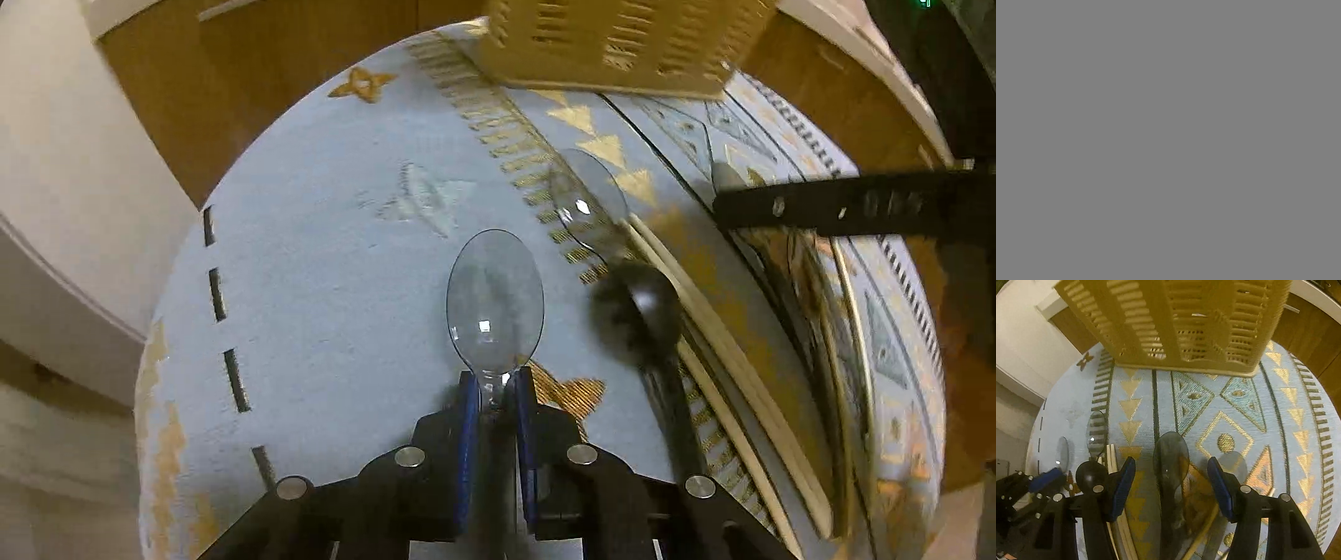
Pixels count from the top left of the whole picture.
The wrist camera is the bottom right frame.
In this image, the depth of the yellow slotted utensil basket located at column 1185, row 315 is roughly 9.1 cm.
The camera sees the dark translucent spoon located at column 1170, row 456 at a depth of 14.1 cm.
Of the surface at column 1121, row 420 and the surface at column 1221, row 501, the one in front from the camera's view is the surface at column 1221, row 501.
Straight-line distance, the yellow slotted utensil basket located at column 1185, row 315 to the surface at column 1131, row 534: 21.6 cm.
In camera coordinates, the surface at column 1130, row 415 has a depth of 16.3 cm.
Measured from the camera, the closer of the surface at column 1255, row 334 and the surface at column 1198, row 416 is the surface at column 1255, row 334.
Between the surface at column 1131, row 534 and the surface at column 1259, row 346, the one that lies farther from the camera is the surface at column 1131, row 534.
